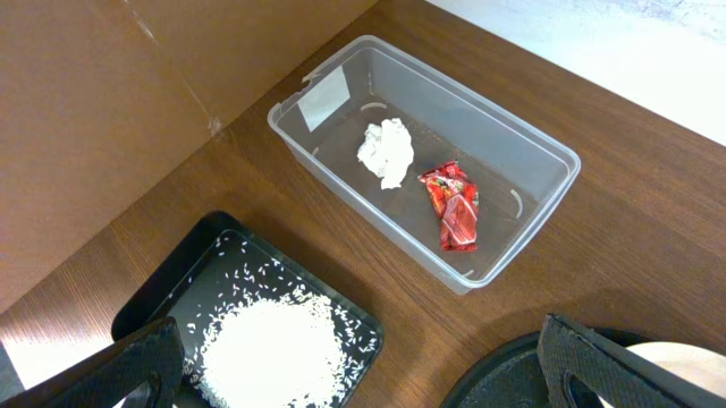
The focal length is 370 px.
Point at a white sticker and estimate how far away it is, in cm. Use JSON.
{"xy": [329, 95], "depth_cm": 50.8}
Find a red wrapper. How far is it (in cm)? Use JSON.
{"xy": [452, 190], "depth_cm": 44.1}
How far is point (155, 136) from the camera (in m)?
0.487
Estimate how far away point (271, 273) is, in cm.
45.1
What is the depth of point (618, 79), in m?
0.504
